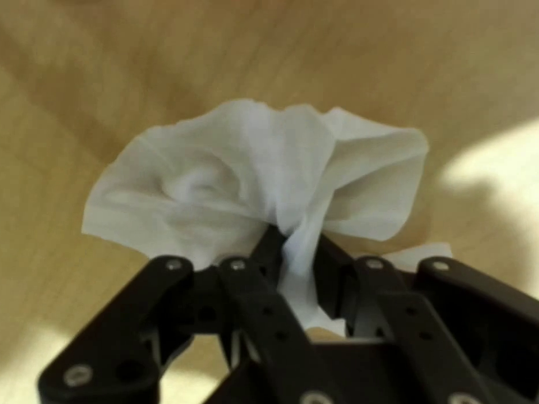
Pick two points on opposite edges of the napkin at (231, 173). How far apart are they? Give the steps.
Physical size: about 10.1 cm
Endpoints: (140, 133), (385, 240)
Apparent size = sqrt((385 - 140)^2 + (240 - 133)^2) = 267 px
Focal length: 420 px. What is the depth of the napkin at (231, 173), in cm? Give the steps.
Distance = focal length * physical size / apparent size = 420 * 10.1 / 267 = 15.9 cm
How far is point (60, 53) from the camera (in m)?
0.135
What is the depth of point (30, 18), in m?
0.130
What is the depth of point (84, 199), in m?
0.166
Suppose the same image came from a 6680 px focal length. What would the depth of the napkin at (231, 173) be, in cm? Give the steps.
Distance = focal length * physical size / apparent size = 6680 * 10.1 / 267 = 252.7 cm
